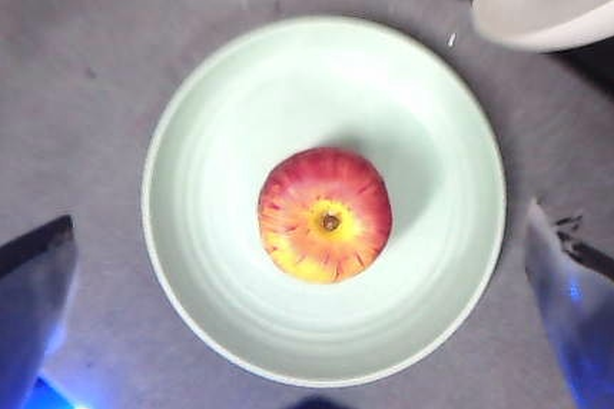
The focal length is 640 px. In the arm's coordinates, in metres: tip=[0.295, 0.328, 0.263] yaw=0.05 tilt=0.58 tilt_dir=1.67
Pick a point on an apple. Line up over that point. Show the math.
Apple: pixel (322, 199)
Where the gripper would land: (315, 240)
Gap right in the picture ≈ 0.003 m
Gap up in the picture ≈ 0.020 m
Picture right, in the arm's axes = (cos(yaw), sin(yaw)) = (cos(0.05), sin(0.05)) = (0.999, 0.050)
Picture up, in the arm's axes = (-sin(yaw), cos(yaw)) = (-0.050, 0.999)
Move = gap right × picture right + gap up × picture up = 0.003 × (0.999, 0.050) + 0.020 × (-0.050, 0.999) = (0.002, 0.020) m
Target = tip + move = (0.295, 0.328) + (0.002, 0.020) = (0.297, 0.348) m
Length of the move = √(0.002² + 0.020²) = 0.02010 m
Lined up to begin with (within 0.02 m)? 0.02010 ≥ 0.02, so no
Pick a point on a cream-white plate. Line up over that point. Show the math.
Cream-white plate: pixel (304, 83)
Where the gripper would land: (315, 240)
Gap right in the picture ≈ -0.008 m
Gap up in the picture ≈ 0.093 m
Picture right, in the arm's axes = (cos(yaw), sin(yaw)) = (cos(0.05), sin(0.05)) = (0.999, 0.050)
Picture up, in the arm's axes = (-sin(yaw), cos(yaw)) = (-0.050, 0.999)
Move = gap right × picture right + gap up × picture up = -0.008 × (0.999, 0.050) + 0.093 × (-0.050, 0.999) = (-0.013, 0.093) m
Target = tip + move = (0.295, 0.328) + (-0.013, 0.093) = (0.282, 0.421) m
Length of the move = √((-0.013)² + 0.093²) = 0.094 m
Lined up to begin with (within 0.02 m)? 0.094 ≥ 0.02, so no
